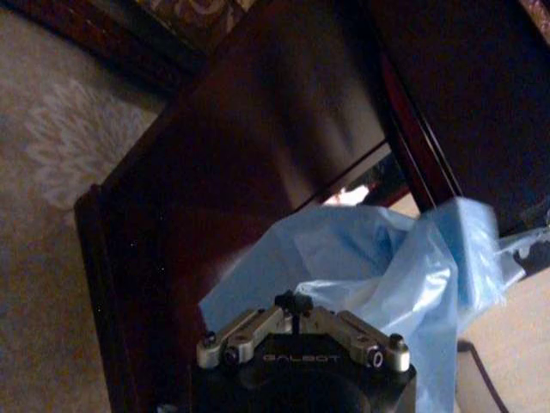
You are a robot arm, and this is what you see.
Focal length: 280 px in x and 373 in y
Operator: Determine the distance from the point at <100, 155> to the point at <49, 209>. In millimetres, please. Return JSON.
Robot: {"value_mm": 186}
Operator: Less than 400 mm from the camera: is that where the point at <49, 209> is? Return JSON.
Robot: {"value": false}
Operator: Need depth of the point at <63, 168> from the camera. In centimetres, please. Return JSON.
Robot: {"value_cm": 64.2}
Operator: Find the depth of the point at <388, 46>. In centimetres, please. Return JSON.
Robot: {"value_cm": 37.2}
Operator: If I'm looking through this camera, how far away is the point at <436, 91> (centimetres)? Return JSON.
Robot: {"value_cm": 34.9}
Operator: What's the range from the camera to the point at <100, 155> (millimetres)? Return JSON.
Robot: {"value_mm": 740}
